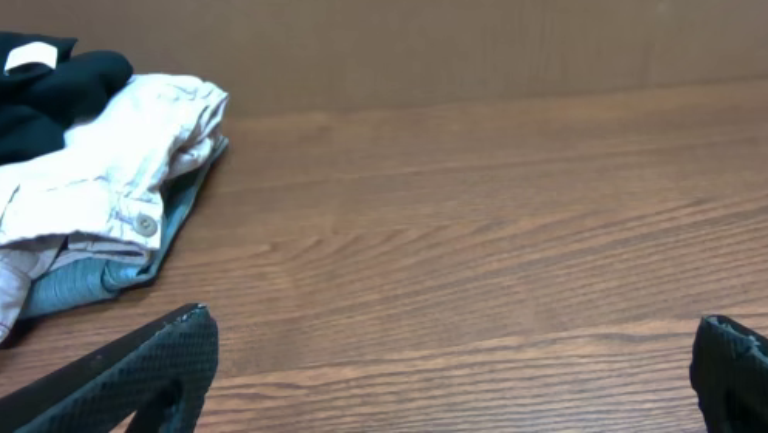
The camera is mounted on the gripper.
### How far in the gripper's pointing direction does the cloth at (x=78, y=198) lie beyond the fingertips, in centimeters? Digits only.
19.7

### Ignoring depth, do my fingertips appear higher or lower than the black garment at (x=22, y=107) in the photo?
lower

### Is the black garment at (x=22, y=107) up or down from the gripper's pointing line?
down

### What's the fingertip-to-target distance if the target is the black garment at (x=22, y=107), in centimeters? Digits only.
40.3

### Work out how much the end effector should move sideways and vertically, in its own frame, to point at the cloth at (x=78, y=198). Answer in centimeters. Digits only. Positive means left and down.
(23.9, 9.0)

